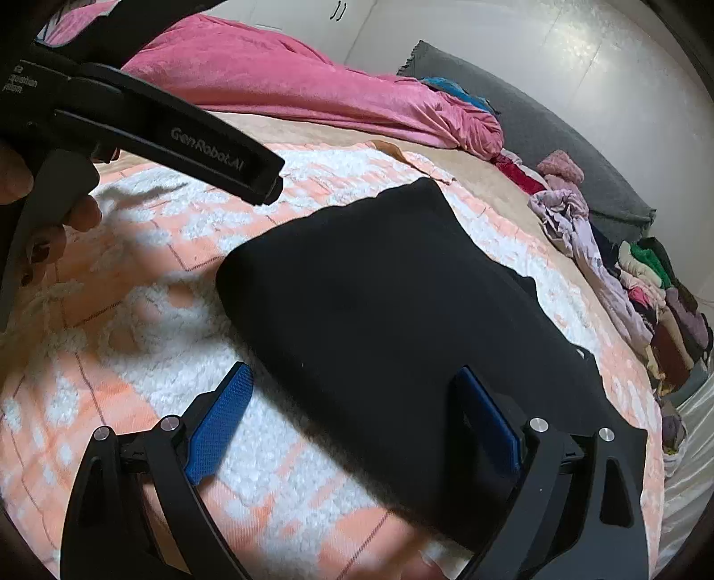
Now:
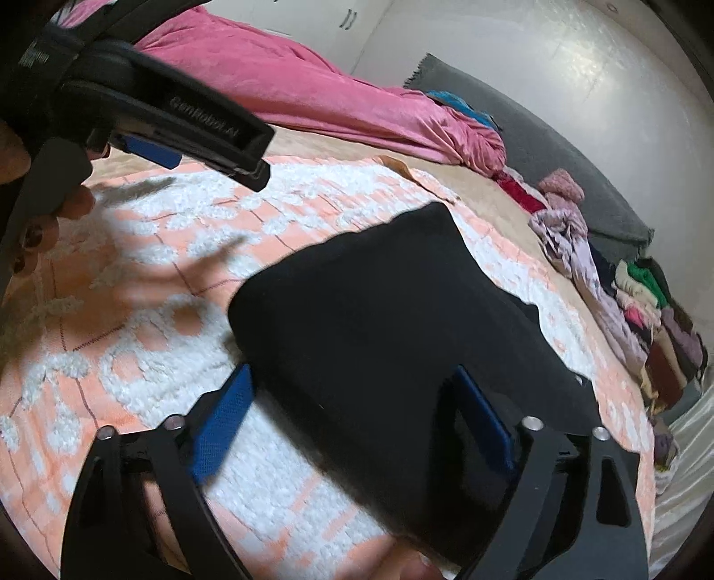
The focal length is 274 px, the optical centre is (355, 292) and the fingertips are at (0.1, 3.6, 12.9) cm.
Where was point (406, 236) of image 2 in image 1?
[396, 210]
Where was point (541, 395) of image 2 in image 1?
[544, 376]
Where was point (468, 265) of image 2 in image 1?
[463, 241]
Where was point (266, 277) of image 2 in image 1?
[252, 250]
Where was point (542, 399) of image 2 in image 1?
[545, 380]
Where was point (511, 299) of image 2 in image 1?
[508, 273]
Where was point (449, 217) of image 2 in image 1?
[439, 192]
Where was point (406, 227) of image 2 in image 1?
[395, 202]
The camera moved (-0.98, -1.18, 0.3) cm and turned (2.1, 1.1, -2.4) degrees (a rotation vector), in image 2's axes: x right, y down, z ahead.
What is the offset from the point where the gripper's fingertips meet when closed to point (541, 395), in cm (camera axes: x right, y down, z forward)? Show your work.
Same point in image 1: (544, 376)
Lens distortion: too large to triangulate
Depth ≈ 14.9 cm
Right of the camera ≈ 13.1 cm
Down from the camera ≈ 7.2 cm
Offset = (right, down, depth) - fingertips = (13.1, 7.2, 14.9) - (0.1, 3.6, 12.9) = (13.0, 3.6, 2.0) cm
Between the fingers? no
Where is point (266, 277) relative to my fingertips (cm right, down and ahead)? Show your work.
Same point in image 1: (252, 250)
Lens distortion: too large to triangulate
Depth ≈ 11.2 cm
Right of the camera ≈ -3.8 cm
Down from the camera ≈ -0.7 cm
Offset = (right, down, depth) - fingertips = (-3.8, -0.7, 11.2) - (0.1, 3.6, 12.9) = (-3.9, -4.3, -1.7) cm
Between the fingers? no
